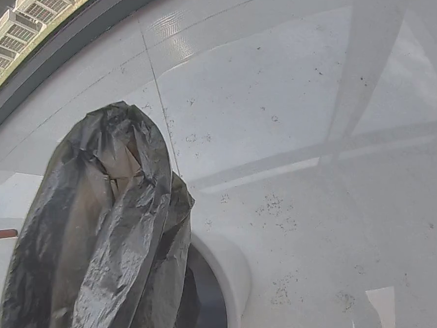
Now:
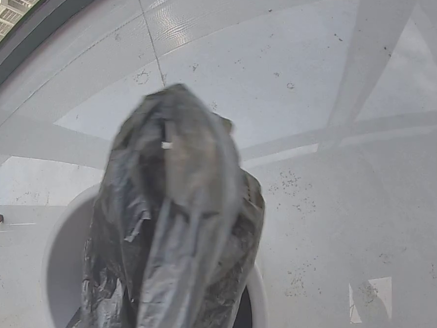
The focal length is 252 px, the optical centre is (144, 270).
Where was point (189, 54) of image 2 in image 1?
[187, 89]
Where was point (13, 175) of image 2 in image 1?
[27, 193]
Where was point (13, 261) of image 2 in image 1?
hidden
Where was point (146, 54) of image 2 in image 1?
[149, 88]
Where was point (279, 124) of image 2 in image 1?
[264, 153]
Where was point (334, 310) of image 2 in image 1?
[315, 316]
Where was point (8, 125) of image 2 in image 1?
[23, 146]
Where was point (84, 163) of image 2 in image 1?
hidden
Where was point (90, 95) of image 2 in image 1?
hidden
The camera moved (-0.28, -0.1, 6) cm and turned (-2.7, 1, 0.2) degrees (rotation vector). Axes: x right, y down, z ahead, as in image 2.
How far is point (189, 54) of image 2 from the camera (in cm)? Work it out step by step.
Same point in image 1: (187, 89)
Lens distortion: too large to triangulate
Estimated depth ~ 34.8 cm
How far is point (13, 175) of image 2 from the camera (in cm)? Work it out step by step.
Same point in image 1: (27, 193)
Lens distortion: too large to triangulate
Estimated depth ~ 63.9 cm
